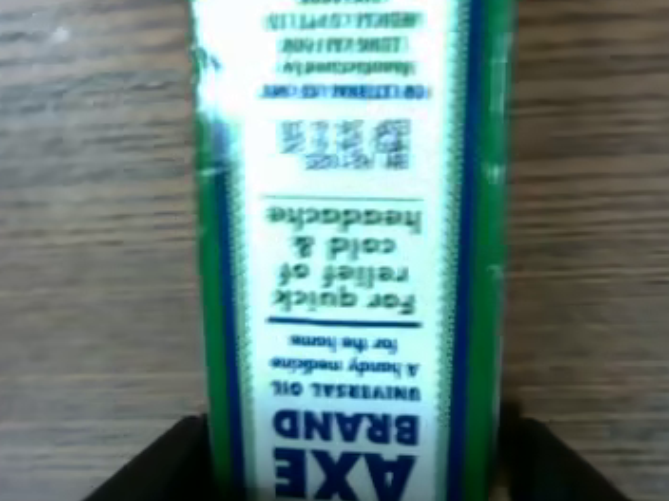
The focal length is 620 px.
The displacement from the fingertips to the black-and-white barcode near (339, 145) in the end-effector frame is 2 mm left, 51 mm up and 10 mm back.
